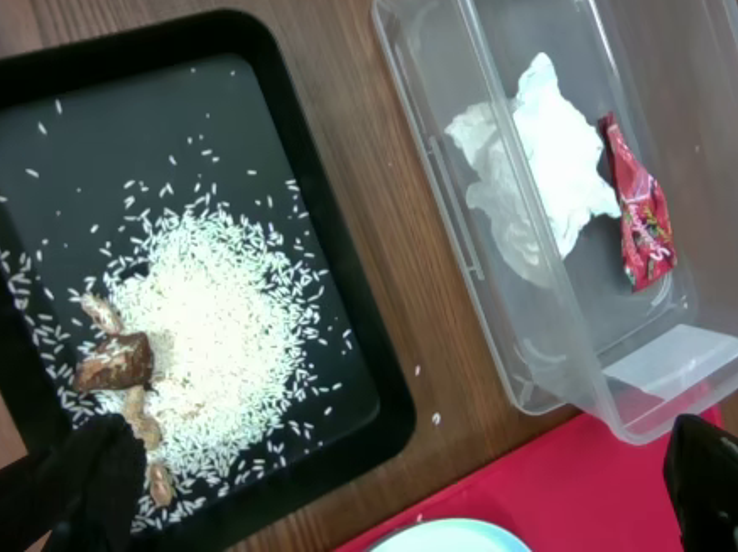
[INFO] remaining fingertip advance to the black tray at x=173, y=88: 25.8 centimetres
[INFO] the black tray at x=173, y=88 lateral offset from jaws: 13.6 centimetres to the left
